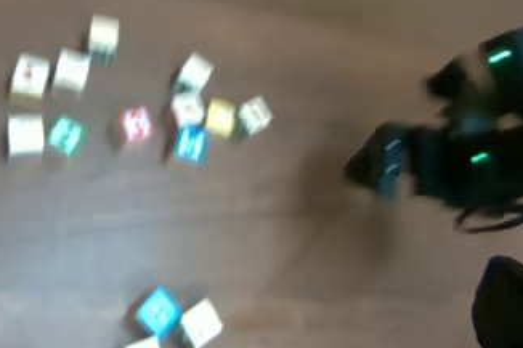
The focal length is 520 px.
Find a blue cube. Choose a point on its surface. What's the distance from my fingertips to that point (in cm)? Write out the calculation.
Where the fingertips would meet: pixel (192, 285), depth: about 9.5 cm
Blue cube: pixel (158, 315), depth: about 45.3 cm
Ahead = object depth - fingertip depth = 45.3 - 9.5 = 35.8 cm
Right of the fingertips: about -3.3 cm
Down from the fingertips: about 15.3 cm
Straight-line distance = sqrt(ahead^2 + right^2 + down^2) = sqrt(35.8^2 + (-3.3)^2 + 15.3^2) = 39.1 cm
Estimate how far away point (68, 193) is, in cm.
50.0
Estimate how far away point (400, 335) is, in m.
0.57
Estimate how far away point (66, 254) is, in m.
0.47
